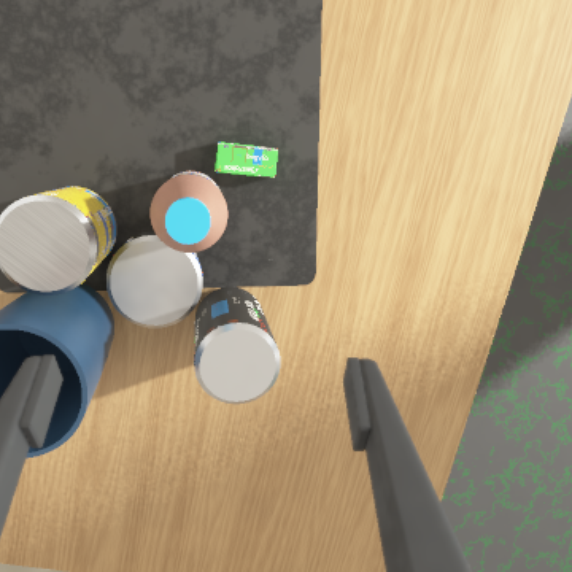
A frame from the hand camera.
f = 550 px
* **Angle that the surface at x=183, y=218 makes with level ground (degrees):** 0
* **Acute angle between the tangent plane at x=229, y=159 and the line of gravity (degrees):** 90
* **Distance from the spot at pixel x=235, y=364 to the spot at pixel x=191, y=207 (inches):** 5.0
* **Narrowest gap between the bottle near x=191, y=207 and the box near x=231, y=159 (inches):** 0.3
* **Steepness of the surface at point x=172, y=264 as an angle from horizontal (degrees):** 0
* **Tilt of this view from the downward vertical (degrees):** 16
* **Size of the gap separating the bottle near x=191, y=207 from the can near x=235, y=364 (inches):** 2.2
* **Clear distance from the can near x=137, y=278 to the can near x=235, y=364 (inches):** 0.2
